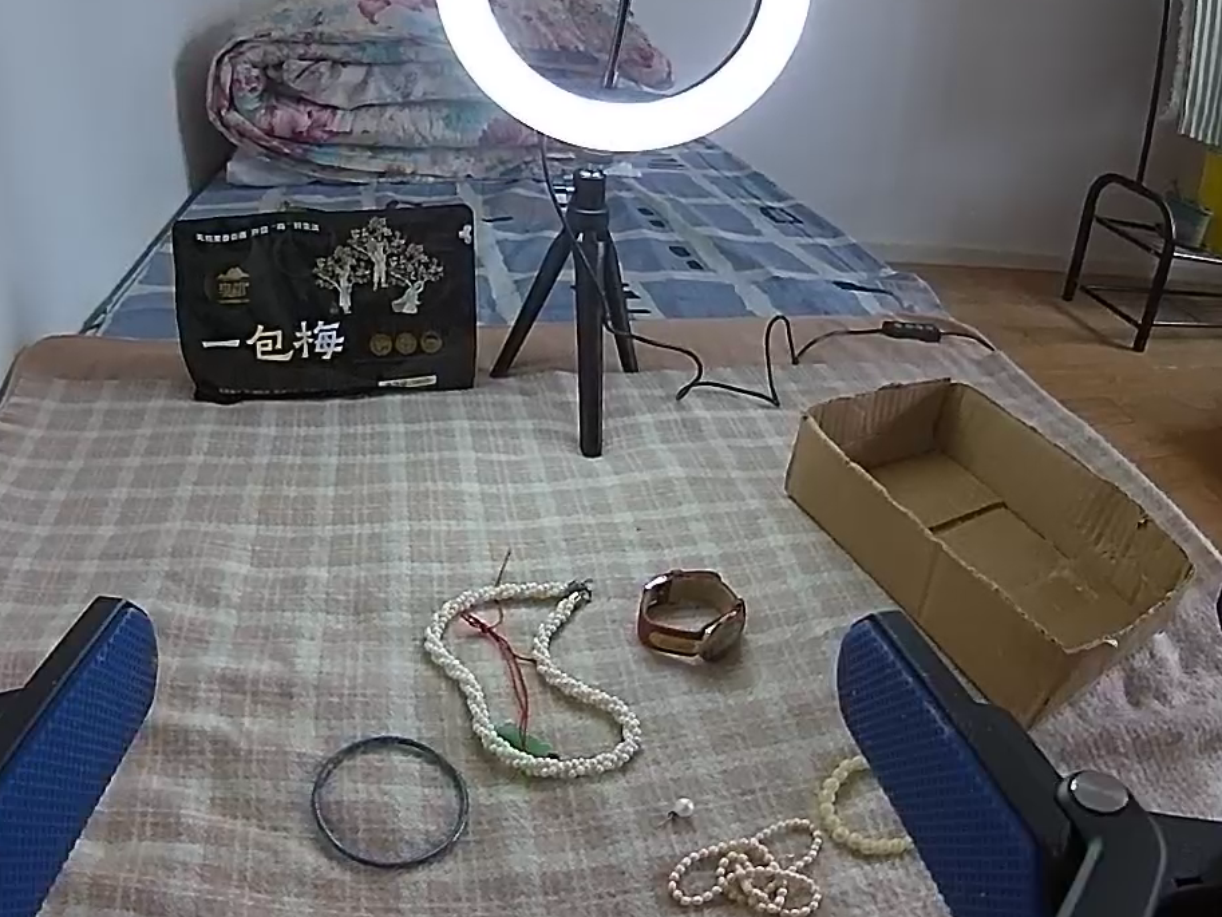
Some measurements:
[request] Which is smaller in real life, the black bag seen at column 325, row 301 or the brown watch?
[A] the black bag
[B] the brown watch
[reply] [B] the brown watch
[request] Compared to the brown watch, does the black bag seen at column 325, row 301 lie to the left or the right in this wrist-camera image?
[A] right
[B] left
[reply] [B] left
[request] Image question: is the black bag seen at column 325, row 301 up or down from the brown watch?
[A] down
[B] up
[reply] [B] up
